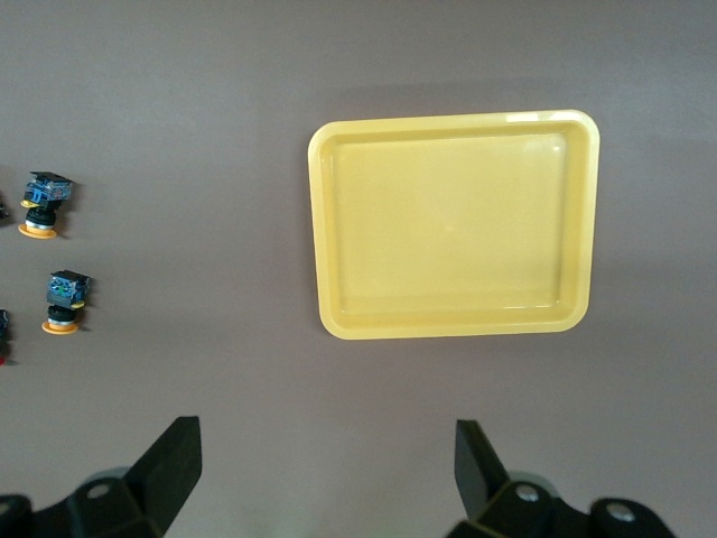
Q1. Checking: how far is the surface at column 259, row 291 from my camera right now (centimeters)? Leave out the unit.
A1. 57.1

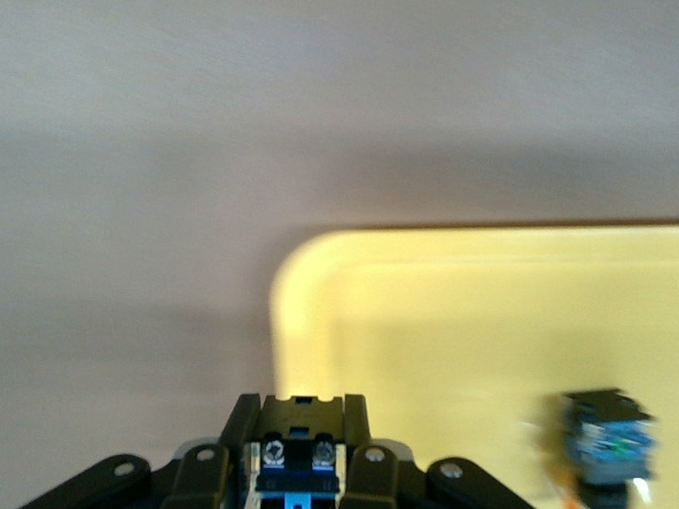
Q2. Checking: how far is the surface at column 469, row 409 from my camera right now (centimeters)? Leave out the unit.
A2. 25.7

